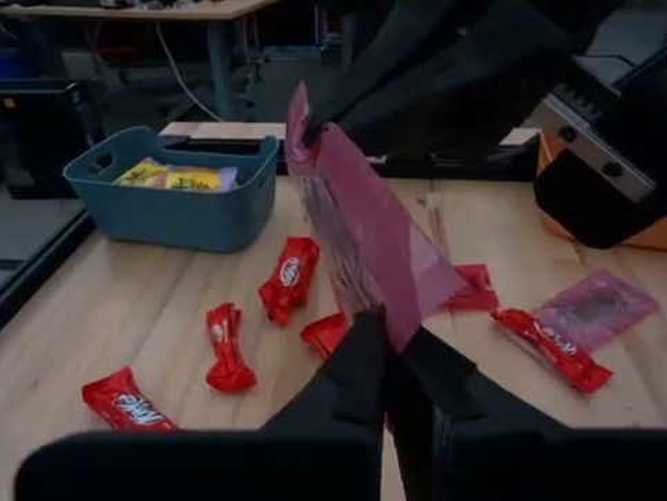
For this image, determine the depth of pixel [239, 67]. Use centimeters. 309
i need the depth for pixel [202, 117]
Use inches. 115
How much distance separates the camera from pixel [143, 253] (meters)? 0.47
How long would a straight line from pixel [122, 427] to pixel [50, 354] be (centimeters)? 12
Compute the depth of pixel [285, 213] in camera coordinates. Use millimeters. 529
